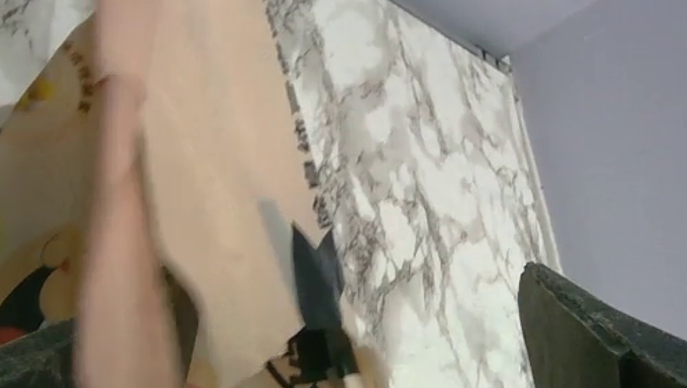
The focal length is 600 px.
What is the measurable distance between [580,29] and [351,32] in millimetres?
352

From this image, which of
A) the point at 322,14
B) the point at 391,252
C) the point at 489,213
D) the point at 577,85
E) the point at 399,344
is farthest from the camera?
the point at 577,85

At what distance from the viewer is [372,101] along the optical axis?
21.38 inches

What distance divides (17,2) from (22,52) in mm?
33

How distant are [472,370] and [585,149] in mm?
339

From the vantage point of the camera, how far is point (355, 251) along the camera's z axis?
0.459 m

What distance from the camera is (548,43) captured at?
777mm

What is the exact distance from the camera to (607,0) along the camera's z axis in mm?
723

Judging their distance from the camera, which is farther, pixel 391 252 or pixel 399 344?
pixel 391 252

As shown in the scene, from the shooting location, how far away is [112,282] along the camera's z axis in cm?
10.6

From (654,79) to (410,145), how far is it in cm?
31.5

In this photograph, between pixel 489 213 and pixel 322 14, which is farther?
pixel 489 213

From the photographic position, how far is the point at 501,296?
1.882 ft

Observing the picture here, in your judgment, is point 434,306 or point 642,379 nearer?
point 642,379

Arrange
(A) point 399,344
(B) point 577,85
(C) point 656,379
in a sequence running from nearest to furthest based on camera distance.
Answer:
(C) point 656,379 → (A) point 399,344 → (B) point 577,85

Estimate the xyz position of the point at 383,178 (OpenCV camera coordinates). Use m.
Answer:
(0.035, -0.014, 0.514)

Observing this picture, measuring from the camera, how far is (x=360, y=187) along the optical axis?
0.488 meters

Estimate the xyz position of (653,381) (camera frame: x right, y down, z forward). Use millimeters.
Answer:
(40, 24, 74)

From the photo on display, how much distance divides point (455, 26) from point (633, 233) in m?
0.332

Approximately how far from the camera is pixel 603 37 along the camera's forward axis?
0.717 metres

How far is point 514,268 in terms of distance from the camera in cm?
60.8

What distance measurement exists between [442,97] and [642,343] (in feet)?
1.840

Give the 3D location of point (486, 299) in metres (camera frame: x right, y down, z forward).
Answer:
(0.135, 0.099, 0.555)
